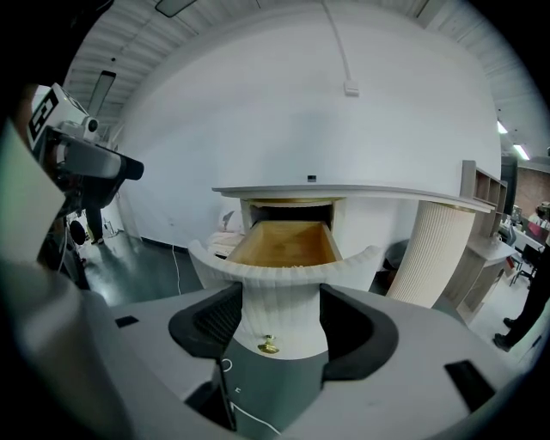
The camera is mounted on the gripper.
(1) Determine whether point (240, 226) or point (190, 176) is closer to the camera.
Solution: Point (240, 226) is closer to the camera.
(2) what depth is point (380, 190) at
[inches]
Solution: About 8.5 inches from the camera.
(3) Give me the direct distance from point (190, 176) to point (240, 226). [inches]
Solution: It comes to 26.7 inches.
